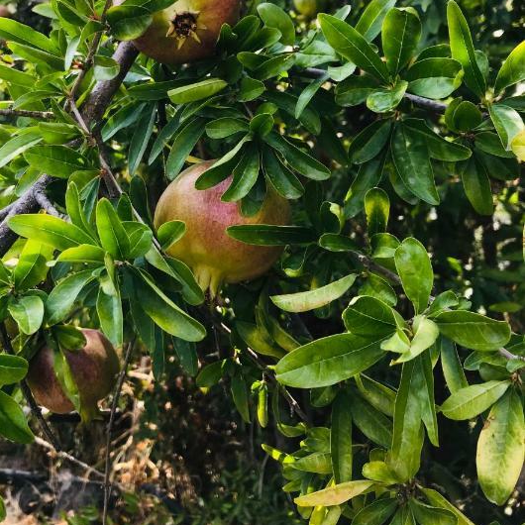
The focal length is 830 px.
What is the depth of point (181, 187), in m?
0.501
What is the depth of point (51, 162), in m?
0.476
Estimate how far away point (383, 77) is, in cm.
46.6
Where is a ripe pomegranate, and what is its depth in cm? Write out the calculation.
Position in the image: (212, 232)
Edges: (164, 190), (268, 267)
Size in pixels = √((268 − 164)² + (267 − 190)²) = 129 px
Real size ≈ 7.7 cm
Distance = focal length × real size / size in pixels = 830 × 7.7 / 129 = 49.5 cm
